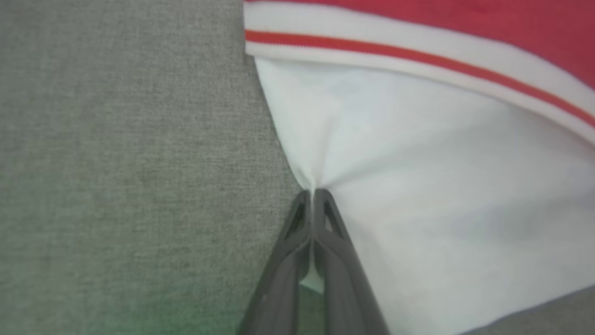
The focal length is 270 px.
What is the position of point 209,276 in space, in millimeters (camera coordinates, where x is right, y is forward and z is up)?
(-29, 87, -36)

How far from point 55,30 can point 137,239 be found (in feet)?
0.309

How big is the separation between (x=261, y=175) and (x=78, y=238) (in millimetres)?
64

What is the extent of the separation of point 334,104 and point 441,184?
0.054 metres

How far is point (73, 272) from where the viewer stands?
3.31 inches

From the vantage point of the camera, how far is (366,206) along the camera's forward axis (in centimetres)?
9.8

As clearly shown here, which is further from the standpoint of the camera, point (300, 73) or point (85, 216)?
point (300, 73)

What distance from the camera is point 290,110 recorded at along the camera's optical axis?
4.28 inches

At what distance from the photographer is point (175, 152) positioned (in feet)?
0.323

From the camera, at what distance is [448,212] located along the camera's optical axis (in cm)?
9.9

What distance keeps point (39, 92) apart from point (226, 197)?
0.081 metres

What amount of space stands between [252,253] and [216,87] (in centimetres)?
6.5

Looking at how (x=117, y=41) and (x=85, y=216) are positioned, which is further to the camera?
(x=117, y=41)

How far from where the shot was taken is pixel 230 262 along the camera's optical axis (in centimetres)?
8.9

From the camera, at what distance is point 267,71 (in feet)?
0.370

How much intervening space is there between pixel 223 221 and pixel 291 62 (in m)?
0.070

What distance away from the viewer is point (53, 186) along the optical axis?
0.299 feet

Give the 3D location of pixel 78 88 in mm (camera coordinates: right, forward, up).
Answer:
(-82, 103, 29)

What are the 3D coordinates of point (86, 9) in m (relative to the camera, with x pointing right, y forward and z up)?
(-0.088, 0.116, 0.066)

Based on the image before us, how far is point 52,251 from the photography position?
0.085 m
